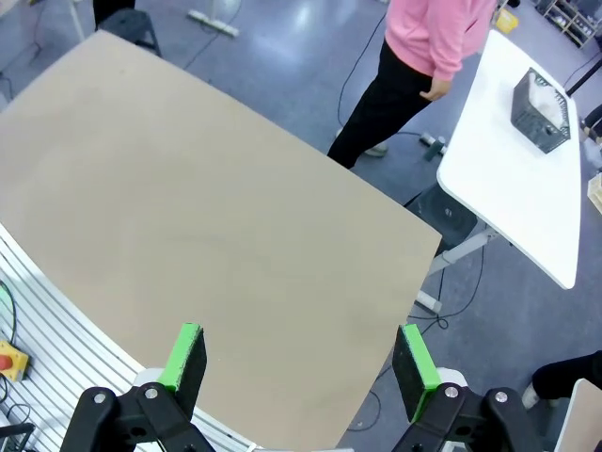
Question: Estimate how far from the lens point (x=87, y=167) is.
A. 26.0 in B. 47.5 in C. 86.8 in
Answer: A. 26.0 in

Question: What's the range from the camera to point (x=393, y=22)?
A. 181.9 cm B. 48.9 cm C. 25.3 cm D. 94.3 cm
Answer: D. 94.3 cm

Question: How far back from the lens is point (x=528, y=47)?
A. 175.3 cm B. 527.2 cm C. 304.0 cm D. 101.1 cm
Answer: C. 304.0 cm

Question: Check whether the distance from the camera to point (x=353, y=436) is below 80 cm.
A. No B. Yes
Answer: A. No

